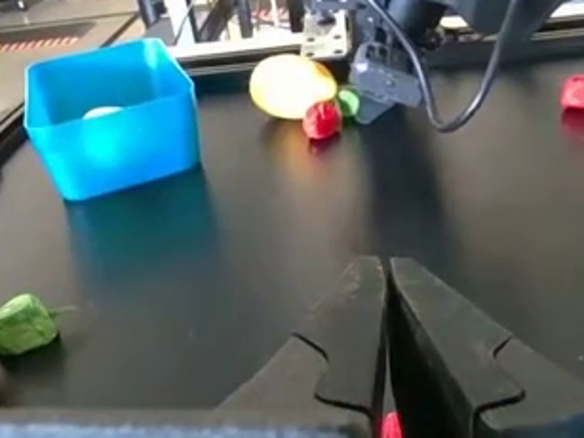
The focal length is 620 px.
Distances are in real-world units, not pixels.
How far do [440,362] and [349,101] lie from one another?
0.457m

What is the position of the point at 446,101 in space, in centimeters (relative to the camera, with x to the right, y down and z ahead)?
(13.4, -10.2, 52.3)

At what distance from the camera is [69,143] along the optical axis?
0.442 m

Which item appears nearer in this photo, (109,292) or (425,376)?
(425,376)

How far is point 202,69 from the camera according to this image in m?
0.645

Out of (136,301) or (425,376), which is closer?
(425,376)

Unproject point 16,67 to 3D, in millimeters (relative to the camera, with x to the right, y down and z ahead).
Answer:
(-1525, -844, 3472)

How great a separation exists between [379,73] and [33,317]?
0.263 metres

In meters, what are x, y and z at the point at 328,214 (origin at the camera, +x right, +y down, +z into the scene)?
(0.024, -0.004, 0.400)

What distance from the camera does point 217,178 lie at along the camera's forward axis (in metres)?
0.467

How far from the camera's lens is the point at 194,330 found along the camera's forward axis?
32.6 centimetres

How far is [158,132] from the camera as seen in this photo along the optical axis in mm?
460

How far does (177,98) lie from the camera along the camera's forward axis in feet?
1.483

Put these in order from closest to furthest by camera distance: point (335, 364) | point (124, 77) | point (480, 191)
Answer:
point (335, 364) → point (480, 191) → point (124, 77)

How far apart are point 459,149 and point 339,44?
0.245 meters

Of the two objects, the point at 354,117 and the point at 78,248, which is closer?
the point at 78,248

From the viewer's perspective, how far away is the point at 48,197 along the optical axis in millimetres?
480

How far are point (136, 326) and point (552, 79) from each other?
0.411 meters

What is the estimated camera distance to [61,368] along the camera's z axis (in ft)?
1.040

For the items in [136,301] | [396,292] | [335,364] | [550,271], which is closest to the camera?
[335,364]

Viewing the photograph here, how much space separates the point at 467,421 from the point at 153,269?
0.331m

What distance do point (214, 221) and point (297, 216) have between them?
0.184 ft

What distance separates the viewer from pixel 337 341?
2.89 inches
